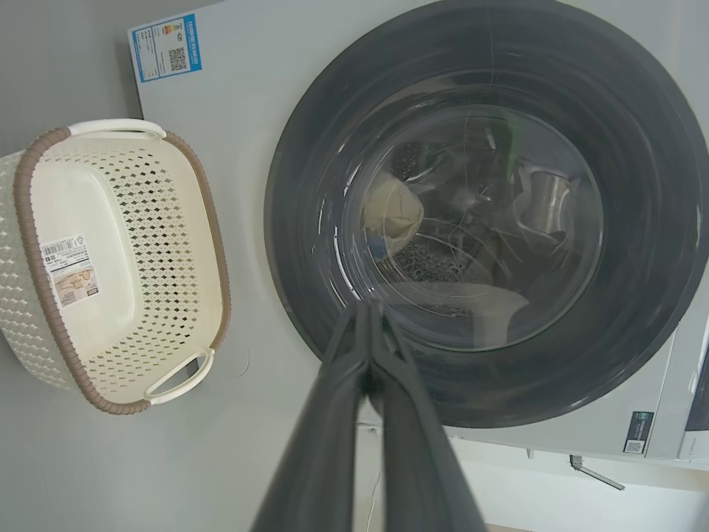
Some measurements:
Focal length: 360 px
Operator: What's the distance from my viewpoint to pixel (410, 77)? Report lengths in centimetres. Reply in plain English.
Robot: 38.5 cm, roughly.
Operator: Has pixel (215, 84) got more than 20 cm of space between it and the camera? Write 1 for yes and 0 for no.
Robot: 1
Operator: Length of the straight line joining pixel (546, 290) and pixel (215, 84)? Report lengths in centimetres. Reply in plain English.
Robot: The distance is about 49.3 cm.
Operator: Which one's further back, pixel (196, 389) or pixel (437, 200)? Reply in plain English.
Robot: pixel (196, 389)
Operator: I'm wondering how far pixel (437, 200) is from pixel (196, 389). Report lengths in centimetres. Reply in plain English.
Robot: It's about 54.1 cm.
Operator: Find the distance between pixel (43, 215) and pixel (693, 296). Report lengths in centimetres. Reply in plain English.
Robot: About 72.7 cm.
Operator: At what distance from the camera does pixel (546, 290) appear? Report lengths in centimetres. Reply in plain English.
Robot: Roughly 43.2 cm.
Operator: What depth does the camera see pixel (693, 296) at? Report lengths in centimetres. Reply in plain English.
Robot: 36.6 cm from the camera.
